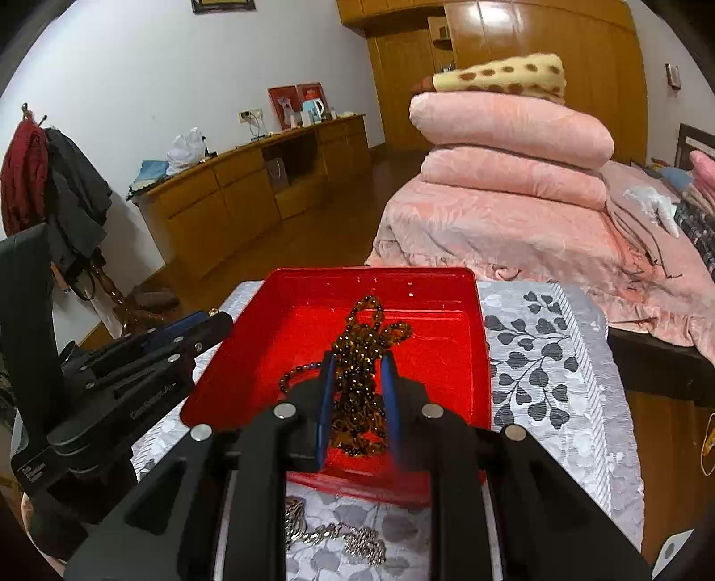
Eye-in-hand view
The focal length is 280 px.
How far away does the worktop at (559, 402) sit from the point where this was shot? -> 19.9 cm
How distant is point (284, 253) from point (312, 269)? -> 129.8 cm
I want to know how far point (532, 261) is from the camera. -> 57.5 cm
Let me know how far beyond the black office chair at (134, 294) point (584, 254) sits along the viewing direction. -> Black office chair not visible
